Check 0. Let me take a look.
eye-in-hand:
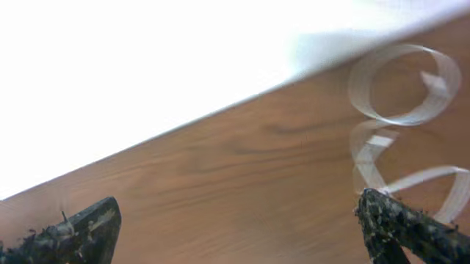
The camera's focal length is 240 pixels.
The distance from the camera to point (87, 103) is 15 inches.
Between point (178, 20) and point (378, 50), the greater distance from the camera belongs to point (378, 50).
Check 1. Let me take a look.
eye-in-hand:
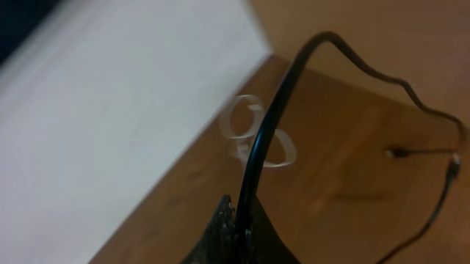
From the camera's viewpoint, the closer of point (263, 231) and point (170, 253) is point (263, 231).
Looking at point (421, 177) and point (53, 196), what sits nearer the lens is point (421, 177).
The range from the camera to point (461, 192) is 14 inches.
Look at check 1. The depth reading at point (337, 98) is 20 inches.
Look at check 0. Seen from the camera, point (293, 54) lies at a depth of 14 inches.
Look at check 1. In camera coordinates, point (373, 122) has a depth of 18 inches.
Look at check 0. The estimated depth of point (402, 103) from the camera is 13 inches.
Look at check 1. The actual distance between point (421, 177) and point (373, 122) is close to 5 inches.
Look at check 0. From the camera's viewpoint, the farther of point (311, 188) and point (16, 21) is point (311, 188).
